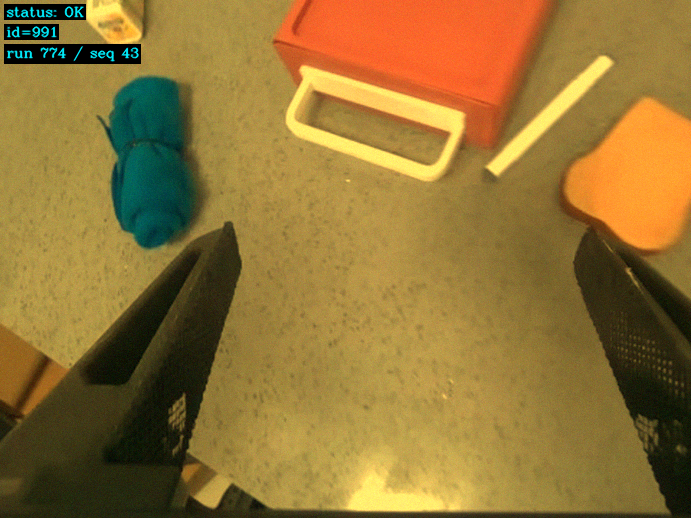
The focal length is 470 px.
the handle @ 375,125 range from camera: 43 centimeters
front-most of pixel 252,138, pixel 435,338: pixel 435,338
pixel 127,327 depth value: 9 centimeters
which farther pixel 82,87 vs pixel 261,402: pixel 82,87
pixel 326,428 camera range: 38 centimeters
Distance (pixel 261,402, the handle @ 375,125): 27 centimeters
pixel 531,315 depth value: 36 centimeters
